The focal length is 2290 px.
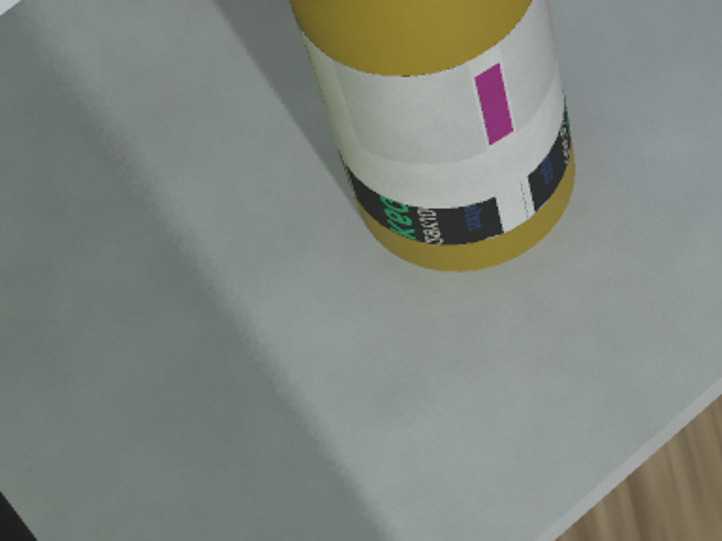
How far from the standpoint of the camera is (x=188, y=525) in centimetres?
61.0

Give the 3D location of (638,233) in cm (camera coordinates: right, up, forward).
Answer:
(7.7, 1.0, 63.1)

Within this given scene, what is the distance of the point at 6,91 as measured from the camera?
0.69 m

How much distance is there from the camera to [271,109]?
0.67 metres

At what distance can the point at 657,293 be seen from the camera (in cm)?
62.1

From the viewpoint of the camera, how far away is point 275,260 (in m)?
0.65

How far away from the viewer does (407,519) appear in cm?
60.0

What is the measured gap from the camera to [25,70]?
695 mm

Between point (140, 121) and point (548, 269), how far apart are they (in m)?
0.13

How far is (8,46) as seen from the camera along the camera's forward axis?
2.300 ft

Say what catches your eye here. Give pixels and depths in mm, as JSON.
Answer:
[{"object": "bottle", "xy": [425, 19], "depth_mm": 537}]

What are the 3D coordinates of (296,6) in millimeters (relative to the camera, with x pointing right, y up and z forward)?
(-16, 64, 555)
